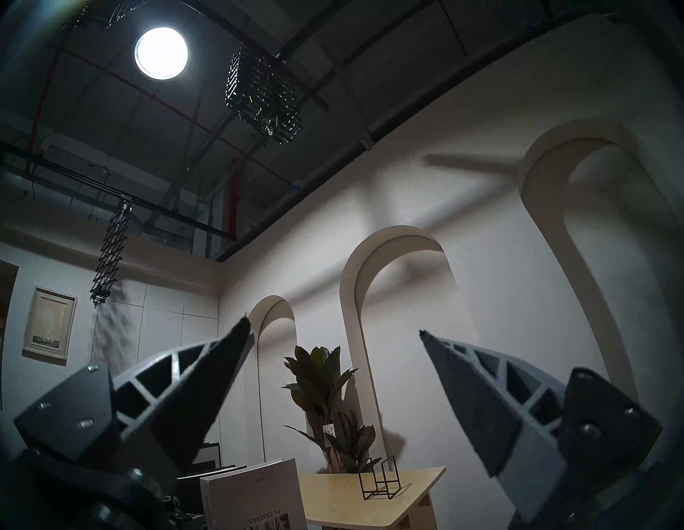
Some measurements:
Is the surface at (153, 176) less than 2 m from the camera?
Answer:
No.
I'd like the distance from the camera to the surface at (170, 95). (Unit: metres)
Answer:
About 2.91 m.
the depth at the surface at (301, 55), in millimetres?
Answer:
About 2986 mm.
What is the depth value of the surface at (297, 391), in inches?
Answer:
About 61 in.
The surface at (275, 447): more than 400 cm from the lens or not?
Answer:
No.
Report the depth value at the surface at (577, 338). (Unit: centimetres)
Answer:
About 97 cm.
